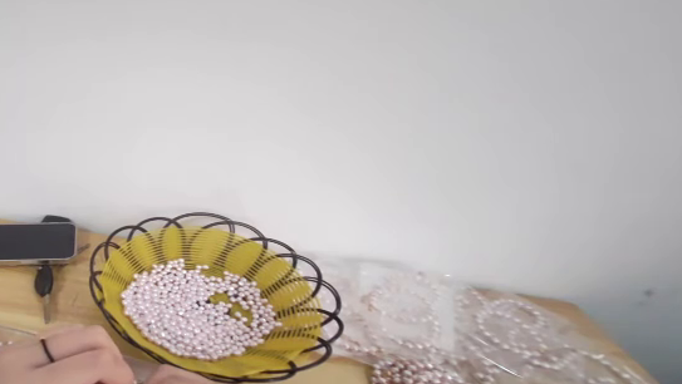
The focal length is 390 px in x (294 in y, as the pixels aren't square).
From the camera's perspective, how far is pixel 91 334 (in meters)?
0.17

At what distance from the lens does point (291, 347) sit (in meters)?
0.33

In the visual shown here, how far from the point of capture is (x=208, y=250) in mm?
403

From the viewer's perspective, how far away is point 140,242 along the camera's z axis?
351 mm

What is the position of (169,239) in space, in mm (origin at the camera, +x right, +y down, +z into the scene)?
(-156, 61, 383)

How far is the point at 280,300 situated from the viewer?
38.5cm

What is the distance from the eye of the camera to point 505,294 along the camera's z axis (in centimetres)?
59.0

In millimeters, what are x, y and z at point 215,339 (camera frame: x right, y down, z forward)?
(-88, 162, 312)

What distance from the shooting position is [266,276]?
40.3 centimetres

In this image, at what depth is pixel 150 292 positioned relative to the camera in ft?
1.07

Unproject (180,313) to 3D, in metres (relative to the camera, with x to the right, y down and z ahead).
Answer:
(-0.122, 0.141, 0.320)

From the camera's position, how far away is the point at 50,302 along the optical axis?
0.28m
